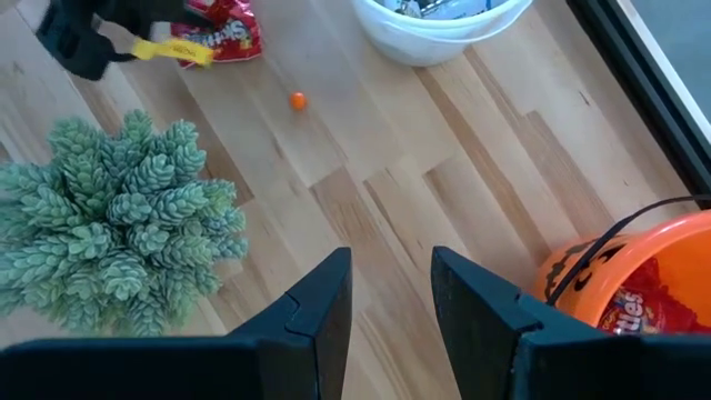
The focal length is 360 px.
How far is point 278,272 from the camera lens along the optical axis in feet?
1.062

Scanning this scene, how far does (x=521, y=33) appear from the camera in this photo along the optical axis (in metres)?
0.309

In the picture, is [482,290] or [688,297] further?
[688,297]

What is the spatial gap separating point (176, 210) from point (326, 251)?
0.468 feet

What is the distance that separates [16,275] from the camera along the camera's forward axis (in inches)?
7.06

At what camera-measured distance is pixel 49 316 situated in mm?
201

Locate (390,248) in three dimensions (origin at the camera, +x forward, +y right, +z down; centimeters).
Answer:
(31.9, 2.4, 4.3)

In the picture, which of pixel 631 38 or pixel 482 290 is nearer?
pixel 482 290

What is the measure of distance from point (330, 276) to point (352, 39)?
11.15 inches

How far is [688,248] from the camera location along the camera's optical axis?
0.254 metres

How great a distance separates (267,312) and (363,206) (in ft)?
0.836

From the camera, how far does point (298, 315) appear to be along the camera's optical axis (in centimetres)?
6.4

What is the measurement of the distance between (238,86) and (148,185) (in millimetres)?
148

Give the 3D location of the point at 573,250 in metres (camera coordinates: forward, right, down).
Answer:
(0.264, 0.156, 0.038)

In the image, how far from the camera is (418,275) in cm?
31.8

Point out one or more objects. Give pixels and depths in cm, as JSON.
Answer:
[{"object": "tiny orange sweet", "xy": [298, 101], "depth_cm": 31.8}]

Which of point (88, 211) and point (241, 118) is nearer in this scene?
point (88, 211)

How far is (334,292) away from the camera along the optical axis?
0.243 feet
